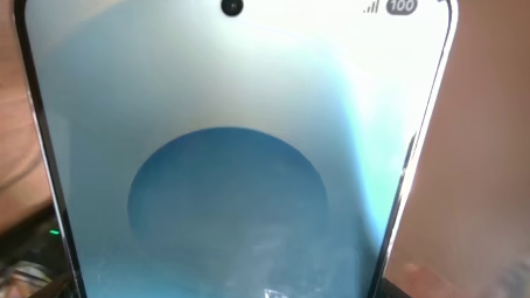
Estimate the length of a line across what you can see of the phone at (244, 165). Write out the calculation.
True span ≈ 7.3 cm
Opposite edges: (46, 165), (415, 165)
Span in pixels = 415 − 46 = 369 px
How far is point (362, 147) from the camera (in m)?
0.073
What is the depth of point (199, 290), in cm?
9.0
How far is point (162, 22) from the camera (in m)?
0.063
